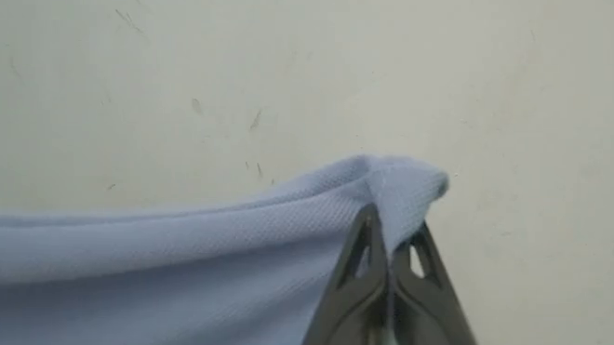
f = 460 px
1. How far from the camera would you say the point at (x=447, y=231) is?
Approx. 51.1 centimeters.
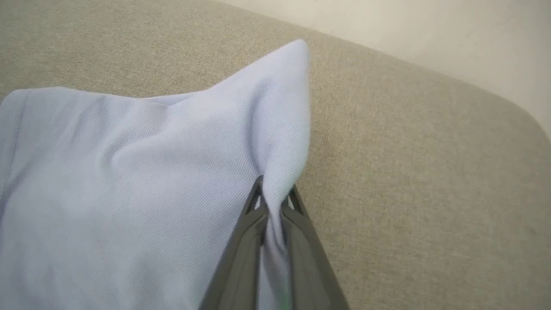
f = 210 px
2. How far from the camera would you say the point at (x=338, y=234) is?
Approx. 18.0 centimeters.
